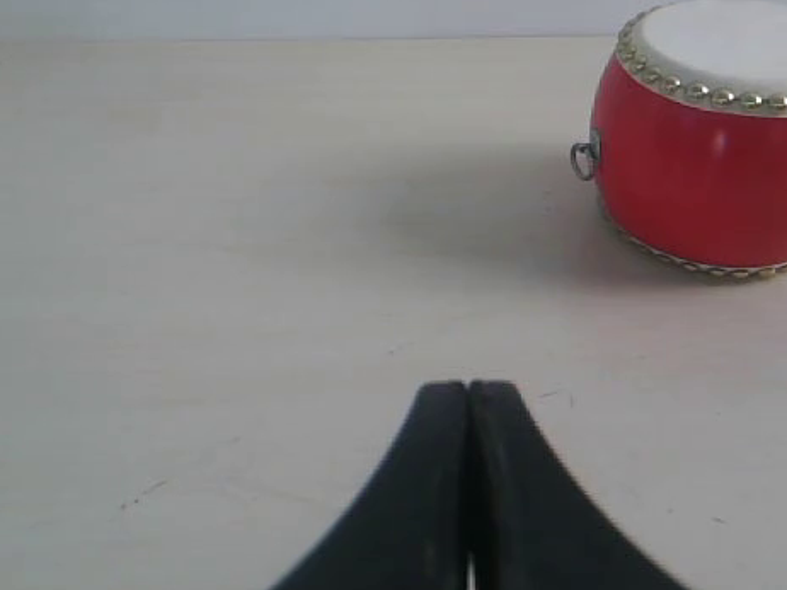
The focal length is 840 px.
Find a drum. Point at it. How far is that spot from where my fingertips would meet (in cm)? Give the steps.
Where the fingertips would meet: pixel (468, 444), depth ≈ 12.0 cm
Drum: pixel (728, 156), depth ≈ 37.4 cm
Forward = object depth - fingertip depth = 37.4 - 12.0 = 25.4 cm
Right of the fingertips ≈ 11.9 cm
Down from the fingertips ≈ -6.0 cm
Total distance = √(forward² + right² + down²) = √(25.4² + 11.9² + (-6.0)²) = 28.7 cm
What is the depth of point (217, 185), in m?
0.482
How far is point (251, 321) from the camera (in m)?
0.388
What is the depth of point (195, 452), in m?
0.327
